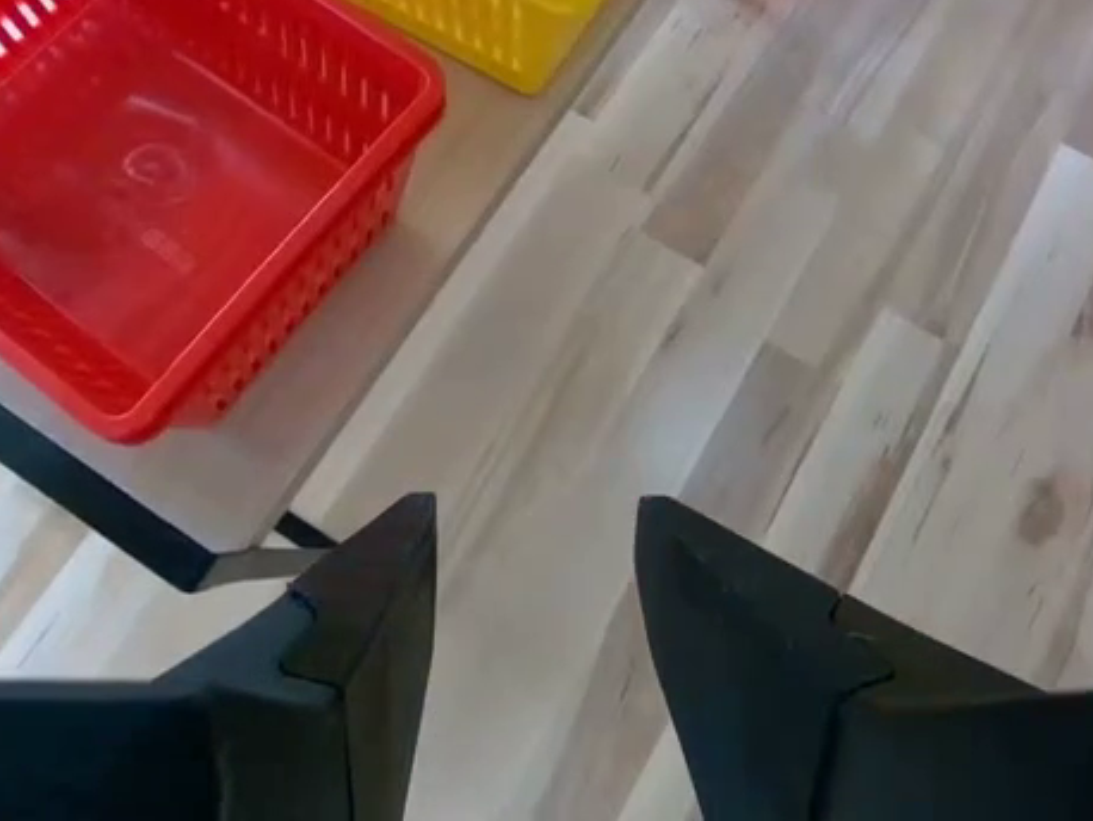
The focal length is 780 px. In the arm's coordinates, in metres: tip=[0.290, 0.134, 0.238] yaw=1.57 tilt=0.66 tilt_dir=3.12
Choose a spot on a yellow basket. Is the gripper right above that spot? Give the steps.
Yellow basket: pixel (504, 13)
Spot straight below the gripper: (500, 611)
Error right in the picture ≈ -0.002 m
Error up in the picture ≈ 0.161 m
Picture right, in the arm's axes = (cos(yaw), sin(yaw)) = (cos(1.57), sin(1.57)) = (0.001, 1.000)
Picture up, in the arm's axes = (-sin(yaw), cos(yaw)) = (-1.000, 0.001)
Move = error right * picture right + error up * picture up = -0.002 * (0.001, 1.000) + 0.161 * (-1.000, 0.001) = (-0.161, -0.002) m
Goal = tip + move = (0.290, 0.134) + (-0.161, -0.002) = (0.129, 0.132) m
Length of the move = sqrt((-0.161)^2 + (-0.002)^2) = 0.161 m
Lined up (within 0.02 m)? 0.161 >= 0.02, so no
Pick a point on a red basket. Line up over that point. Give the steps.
Red basket: pixel (106, 139)
Spot straight below the gripper: (500, 611)
Error right in the picture ≈ -0.128 m
Error up in the picture ≈ 0.139 m
Picture right, in the arm's axes = (cos(yaw), sin(yaw)) = (cos(1.57), sin(1.57)) = (0.001, 1.000)
Picture up, in the arm's axes = (-sin(yaw), cos(yaw)) = (-1.000, 0.001)
Move = error right * picture right + error up * picture up = -0.128 * (0.001, 1.000) + 0.139 * (-1.000, 0.001) = (-0.139, -0.128) m
Goal = tip + move = (0.290, 0.134) + (-0.139, -0.128) = (0.151, 0.006) m
Length of the move = sqrt((-0.139)^2 + (-0.128)^2) = 0.189 m
Lined up before the move (within 0.02 m)? 0.189 >= 0.02, so no
